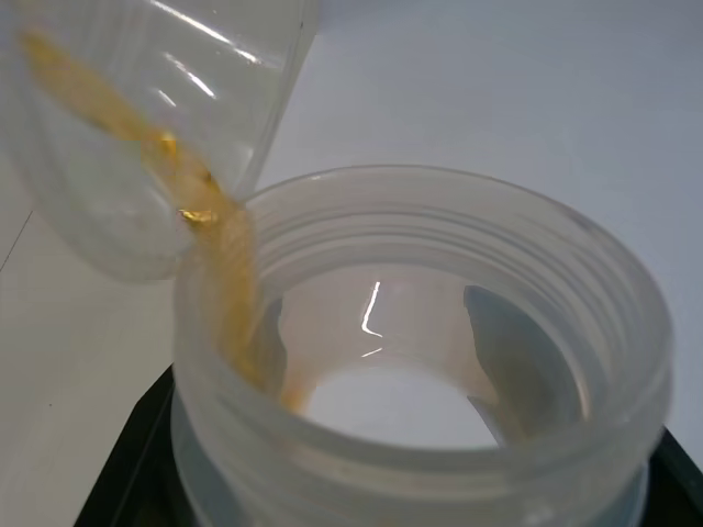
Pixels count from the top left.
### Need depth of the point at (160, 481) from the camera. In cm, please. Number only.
6.5

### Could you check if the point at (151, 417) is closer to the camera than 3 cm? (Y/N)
N

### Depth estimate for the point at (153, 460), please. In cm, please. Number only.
6.4

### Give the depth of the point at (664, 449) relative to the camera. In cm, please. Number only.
7.3

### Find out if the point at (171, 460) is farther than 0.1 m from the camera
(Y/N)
N

